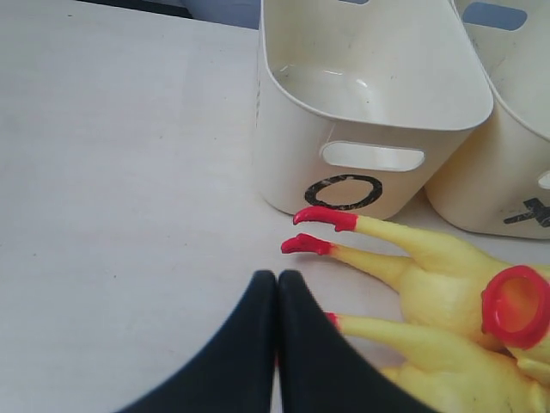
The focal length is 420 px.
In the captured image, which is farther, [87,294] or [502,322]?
[87,294]

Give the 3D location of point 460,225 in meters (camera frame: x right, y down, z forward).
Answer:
(0.184, 0.038, 0.420)

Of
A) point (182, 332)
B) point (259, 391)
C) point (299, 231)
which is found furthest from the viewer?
point (299, 231)

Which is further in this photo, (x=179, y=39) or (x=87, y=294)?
(x=179, y=39)

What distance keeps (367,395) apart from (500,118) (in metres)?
0.321

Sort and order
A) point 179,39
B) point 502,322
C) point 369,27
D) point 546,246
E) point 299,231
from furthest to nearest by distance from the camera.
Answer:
point 179,39 > point 369,27 > point 546,246 > point 299,231 > point 502,322

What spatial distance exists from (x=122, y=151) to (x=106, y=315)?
161 millimetres

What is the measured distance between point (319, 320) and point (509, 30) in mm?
543

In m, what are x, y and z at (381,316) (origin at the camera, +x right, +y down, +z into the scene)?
(0.091, 0.109, 0.359)

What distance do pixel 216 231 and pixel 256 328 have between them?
0.298 meters

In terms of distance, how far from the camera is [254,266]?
1.196ft

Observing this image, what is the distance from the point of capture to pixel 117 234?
35.9cm

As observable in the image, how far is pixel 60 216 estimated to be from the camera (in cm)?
36.0

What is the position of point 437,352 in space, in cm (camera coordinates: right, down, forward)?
(10.0, 10.0, 26.0)

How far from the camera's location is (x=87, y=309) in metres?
0.319

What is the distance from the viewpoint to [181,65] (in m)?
0.502

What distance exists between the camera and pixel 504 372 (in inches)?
9.87

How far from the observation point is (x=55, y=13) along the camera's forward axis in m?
0.516

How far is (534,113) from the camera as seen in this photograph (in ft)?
1.669

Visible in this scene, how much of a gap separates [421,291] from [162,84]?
344 millimetres

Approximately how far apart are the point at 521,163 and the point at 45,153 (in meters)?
0.409

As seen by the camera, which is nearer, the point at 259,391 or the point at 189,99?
the point at 259,391

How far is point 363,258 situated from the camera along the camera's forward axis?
1.190 ft
